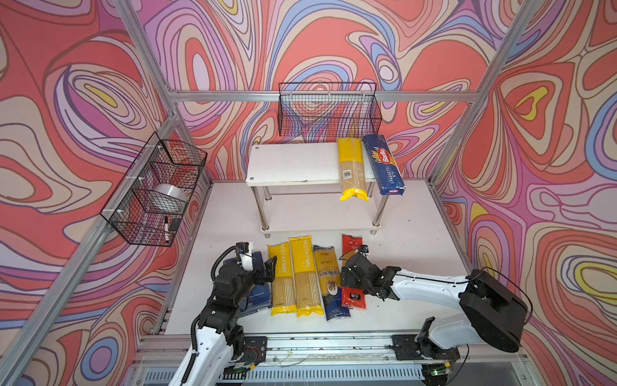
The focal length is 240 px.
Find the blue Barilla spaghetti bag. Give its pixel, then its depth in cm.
(389, 185), 68.8 cm
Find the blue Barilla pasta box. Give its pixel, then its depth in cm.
(259, 297), 78.9 cm
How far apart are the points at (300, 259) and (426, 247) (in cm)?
53.9
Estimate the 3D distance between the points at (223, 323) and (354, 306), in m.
0.450
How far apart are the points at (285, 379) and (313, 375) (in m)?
0.086
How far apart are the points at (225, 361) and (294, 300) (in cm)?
28.7
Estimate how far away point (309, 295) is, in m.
0.839
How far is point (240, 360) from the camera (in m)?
0.725
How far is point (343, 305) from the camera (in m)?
0.814
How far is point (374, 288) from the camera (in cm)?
65.6
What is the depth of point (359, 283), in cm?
76.2
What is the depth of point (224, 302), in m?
0.617
